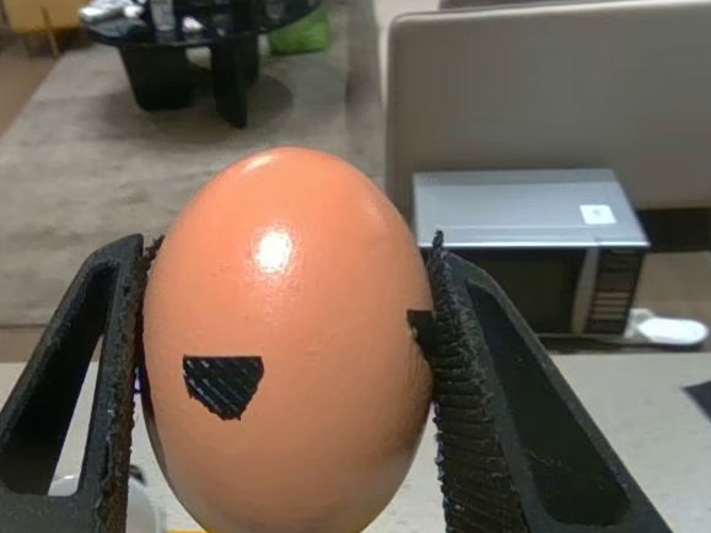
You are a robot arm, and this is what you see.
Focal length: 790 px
How far is pixel (14,113) from me, looking through this camera, in metres? Leave out the unit. 3.25
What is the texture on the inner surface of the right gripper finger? It is covered in rough, uneven ridges.
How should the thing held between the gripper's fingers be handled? Hold it gently but securely, since it looks like an egg and could crack if squeezed or dropped.
Along the viewing direction, how far away is pixel (354,130), in metres? Leave out the unit. 2.89
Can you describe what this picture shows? A black two-fingered gripper holds a shiny orange-brown egg with black patches on it above a pale surface, with a silver microwave-like appliance and a dark table in the blurry background.
Along the optical axis, what's the offset from the egg at (280,357) to pixel (687,44), in metres? Leave out the unit. 1.83
